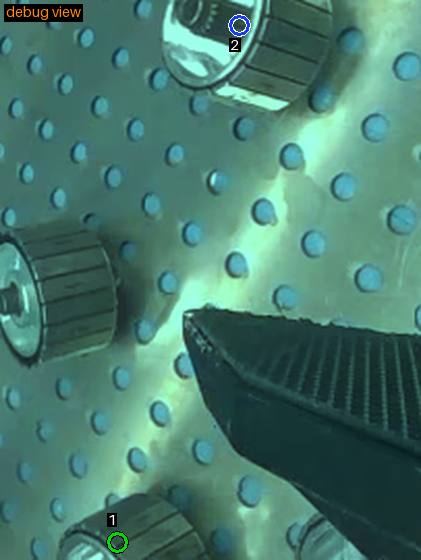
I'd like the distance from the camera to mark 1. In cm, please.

21.5 centimeters

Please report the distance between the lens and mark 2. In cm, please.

18.5 centimeters

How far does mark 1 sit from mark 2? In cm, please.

13.1 centimeters

